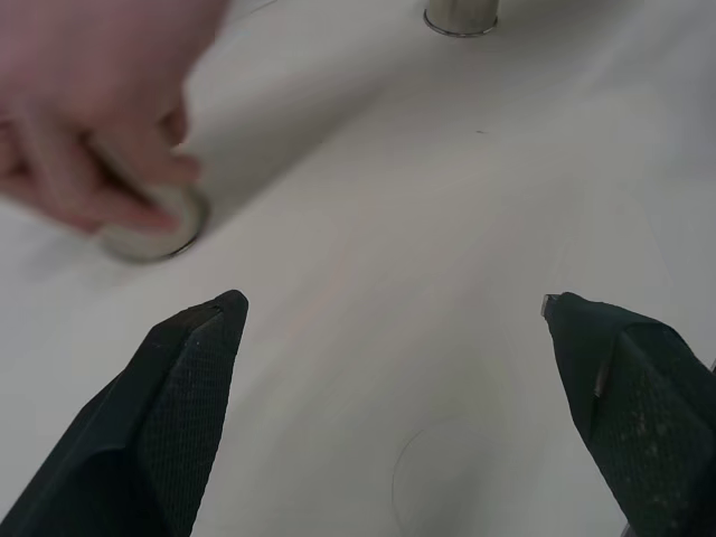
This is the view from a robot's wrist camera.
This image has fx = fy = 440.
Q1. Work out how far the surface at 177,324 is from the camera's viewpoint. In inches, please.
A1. Its depth is about 3.0 in.

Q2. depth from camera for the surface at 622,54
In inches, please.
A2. Maybe 12.7 in.

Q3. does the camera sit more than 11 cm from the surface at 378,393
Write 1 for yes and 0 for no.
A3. 1

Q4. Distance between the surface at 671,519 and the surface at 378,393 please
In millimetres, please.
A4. Estimated: 135 mm.

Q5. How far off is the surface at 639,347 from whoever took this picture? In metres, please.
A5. 0.069 m or so.

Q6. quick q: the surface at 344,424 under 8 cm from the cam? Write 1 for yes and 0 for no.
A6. 0

